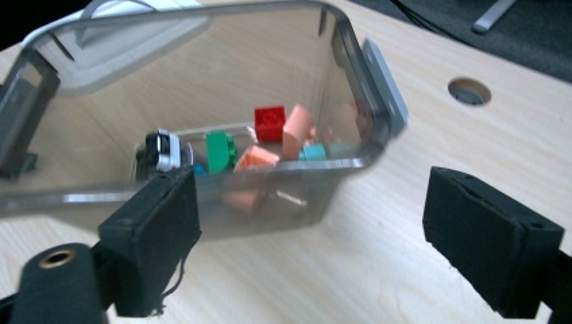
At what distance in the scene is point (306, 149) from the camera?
0.895ft

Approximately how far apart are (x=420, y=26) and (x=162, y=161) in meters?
1.613

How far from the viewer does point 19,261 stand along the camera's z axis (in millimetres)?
256

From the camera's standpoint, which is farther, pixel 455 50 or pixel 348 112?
pixel 455 50

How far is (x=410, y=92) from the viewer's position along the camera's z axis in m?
0.355

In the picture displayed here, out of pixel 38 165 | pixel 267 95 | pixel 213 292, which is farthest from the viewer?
pixel 267 95

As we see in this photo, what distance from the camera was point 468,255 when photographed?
75mm

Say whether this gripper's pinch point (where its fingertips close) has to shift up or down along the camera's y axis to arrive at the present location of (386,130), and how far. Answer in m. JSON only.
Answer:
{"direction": "up", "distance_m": 0.024}

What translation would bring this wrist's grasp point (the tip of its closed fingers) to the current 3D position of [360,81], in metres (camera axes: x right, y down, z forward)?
(0.038, -0.056, 0.070)

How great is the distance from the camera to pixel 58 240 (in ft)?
0.869

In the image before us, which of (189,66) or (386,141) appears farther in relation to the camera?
(189,66)

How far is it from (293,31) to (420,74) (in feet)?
0.672

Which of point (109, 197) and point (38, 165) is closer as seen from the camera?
point (109, 197)

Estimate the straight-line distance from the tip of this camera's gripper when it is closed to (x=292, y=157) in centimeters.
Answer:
18.6

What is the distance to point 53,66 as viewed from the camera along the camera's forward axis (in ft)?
0.725

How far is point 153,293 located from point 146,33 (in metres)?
0.233

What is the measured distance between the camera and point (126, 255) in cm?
6.1

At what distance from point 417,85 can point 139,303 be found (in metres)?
0.377

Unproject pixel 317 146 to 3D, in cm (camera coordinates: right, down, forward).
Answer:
(3.0, -1.4, 27.6)

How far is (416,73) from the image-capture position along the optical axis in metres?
0.374

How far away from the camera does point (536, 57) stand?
1.333 meters

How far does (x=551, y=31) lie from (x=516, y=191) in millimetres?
1715

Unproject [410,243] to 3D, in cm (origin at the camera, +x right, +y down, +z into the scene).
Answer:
(11.0, 7.2, 25.6)

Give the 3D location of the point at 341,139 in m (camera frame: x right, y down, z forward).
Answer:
(0.042, -0.016, 0.221)

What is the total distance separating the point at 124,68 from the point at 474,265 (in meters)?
0.286

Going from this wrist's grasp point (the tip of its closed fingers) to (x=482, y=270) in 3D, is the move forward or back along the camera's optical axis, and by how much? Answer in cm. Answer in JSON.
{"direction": "back", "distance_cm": 4.2}

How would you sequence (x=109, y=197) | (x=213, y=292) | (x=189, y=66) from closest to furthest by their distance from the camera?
1. (x=109, y=197)
2. (x=213, y=292)
3. (x=189, y=66)
